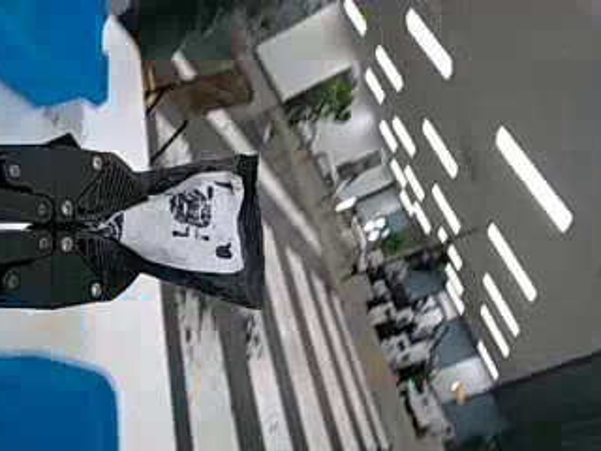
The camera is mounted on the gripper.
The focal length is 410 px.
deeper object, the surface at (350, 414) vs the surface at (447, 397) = surface at (447, 397)
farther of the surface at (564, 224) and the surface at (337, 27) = surface at (337, 27)
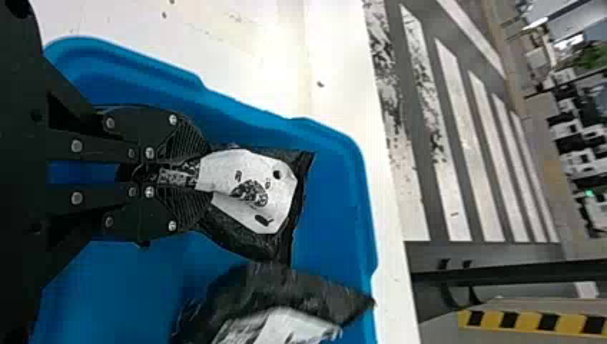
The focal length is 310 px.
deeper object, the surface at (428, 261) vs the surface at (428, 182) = surface at (428, 182)
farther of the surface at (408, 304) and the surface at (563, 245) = surface at (563, 245)
